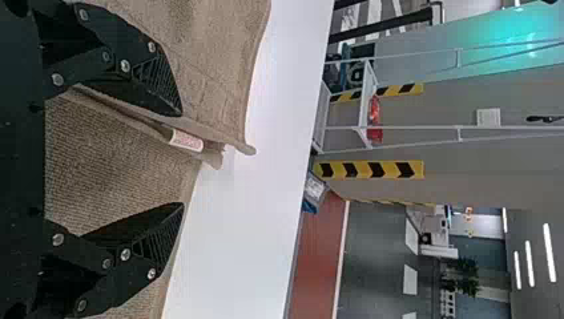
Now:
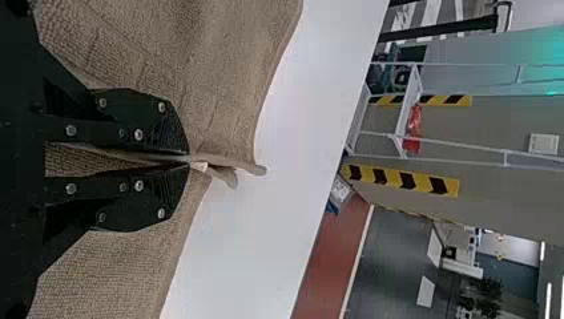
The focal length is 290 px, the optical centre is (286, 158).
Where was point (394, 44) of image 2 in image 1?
[345, 44]
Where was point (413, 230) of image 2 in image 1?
[388, 221]
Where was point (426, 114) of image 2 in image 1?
[384, 106]
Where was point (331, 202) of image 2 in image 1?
[308, 201]
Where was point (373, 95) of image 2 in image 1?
[333, 94]
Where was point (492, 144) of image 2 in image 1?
[446, 124]
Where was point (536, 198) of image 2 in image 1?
[491, 167]
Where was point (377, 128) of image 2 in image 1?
[341, 124]
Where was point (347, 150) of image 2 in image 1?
[316, 149]
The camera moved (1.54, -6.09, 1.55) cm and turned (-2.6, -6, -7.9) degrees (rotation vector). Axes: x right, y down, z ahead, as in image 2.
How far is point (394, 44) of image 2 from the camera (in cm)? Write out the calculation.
In image 1: (345, 44)
Lens distortion: small
Without the rotation = (345, 44) rotated by (2.6, 6, 7.9) degrees = (396, 37)
Shift in y = 37 − 44 = -7 px, too small to triangulate
Estimated depth ≈ 245.0 cm
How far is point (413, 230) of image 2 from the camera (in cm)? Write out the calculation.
In image 1: (388, 221)
Lens distortion: small
Without the rotation = (388, 221) rotated by (2.6, 6, 7.9) degrees = (413, 226)
Shift in y = 226 − 230 = -4 px, too small to triangulate
Estimated depth ≈ 444.4 cm
